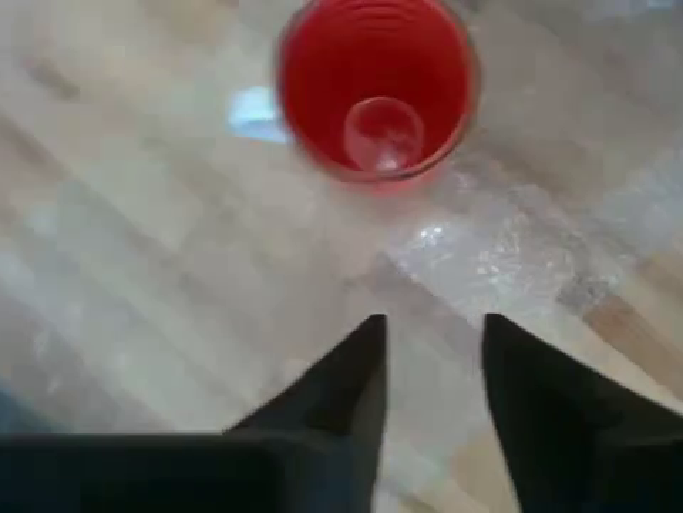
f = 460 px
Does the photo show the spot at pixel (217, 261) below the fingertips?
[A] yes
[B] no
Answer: B
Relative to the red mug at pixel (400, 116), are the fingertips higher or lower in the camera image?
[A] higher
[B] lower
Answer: B
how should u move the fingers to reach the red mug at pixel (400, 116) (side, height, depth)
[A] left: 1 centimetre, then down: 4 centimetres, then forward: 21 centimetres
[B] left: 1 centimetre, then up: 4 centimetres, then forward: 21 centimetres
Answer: B
